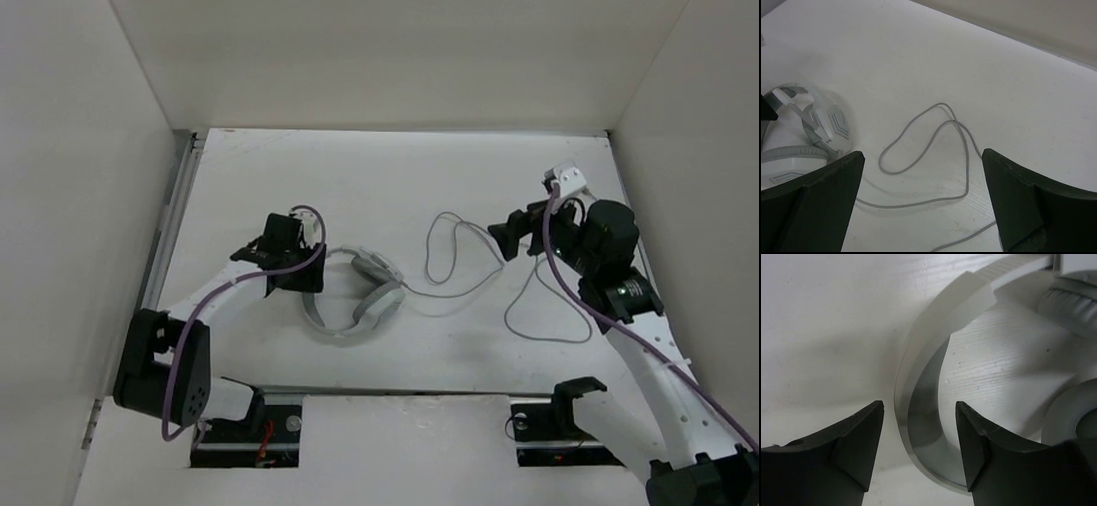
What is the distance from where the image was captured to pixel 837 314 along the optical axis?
0.511ft

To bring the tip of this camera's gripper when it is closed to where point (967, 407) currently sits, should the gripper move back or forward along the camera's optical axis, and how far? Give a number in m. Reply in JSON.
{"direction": "back", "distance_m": 0.025}

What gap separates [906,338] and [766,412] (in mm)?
137

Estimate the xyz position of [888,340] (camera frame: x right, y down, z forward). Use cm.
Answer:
(-3.4, -3.5, 16.7)

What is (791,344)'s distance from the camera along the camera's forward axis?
0.159 metres

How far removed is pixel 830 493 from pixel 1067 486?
0.235 feet

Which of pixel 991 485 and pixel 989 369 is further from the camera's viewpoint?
pixel 989 369

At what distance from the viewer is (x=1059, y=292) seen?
0.118 m

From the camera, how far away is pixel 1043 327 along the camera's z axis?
0.179 meters

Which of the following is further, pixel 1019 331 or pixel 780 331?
pixel 1019 331

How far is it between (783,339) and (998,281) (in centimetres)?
16.0

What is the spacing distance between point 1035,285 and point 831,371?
182 millimetres

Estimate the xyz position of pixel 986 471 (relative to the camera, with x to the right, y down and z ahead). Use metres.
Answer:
(0.021, 0.033, 0.075)

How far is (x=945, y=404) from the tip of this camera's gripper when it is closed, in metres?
0.049

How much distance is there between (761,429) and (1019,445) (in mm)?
215

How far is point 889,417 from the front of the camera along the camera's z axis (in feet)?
0.629

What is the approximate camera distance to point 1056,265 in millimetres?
84

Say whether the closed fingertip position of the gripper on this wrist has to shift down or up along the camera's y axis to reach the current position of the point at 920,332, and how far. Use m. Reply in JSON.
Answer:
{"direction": "up", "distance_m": 0.042}

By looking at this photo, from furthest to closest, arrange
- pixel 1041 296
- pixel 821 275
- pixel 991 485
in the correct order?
pixel 1041 296 → pixel 821 275 → pixel 991 485

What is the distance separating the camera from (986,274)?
92 millimetres

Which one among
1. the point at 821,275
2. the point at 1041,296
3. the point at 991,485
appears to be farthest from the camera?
the point at 1041,296

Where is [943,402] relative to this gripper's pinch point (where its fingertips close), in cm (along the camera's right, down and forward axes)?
(1.8, 0.2, 4.3)

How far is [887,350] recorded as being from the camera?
17.0cm

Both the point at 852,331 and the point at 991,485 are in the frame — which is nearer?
the point at 991,485

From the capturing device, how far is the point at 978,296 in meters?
0.086

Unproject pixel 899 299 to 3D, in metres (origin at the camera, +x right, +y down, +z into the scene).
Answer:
(-0.024, -0.064, 0.157)
